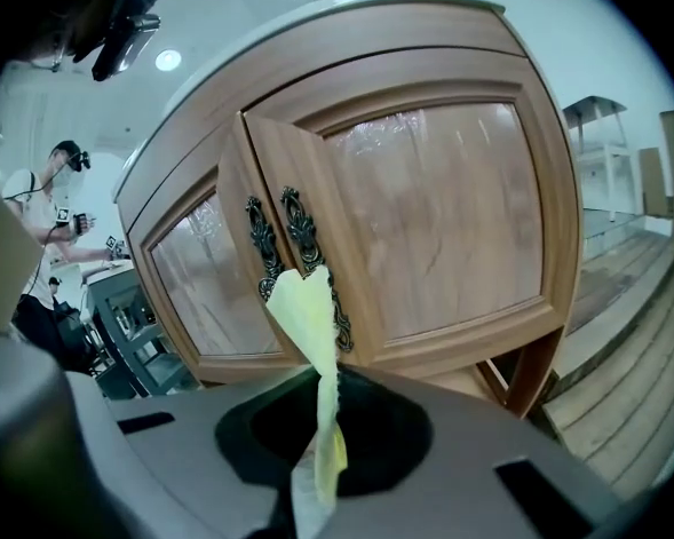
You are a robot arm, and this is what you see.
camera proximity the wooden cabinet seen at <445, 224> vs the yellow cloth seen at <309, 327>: the yellow cloth
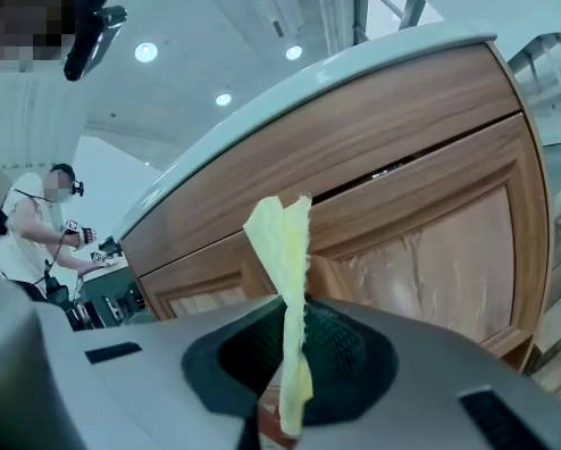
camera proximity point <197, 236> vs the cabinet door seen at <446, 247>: the cabinet door seen at <446, 247>
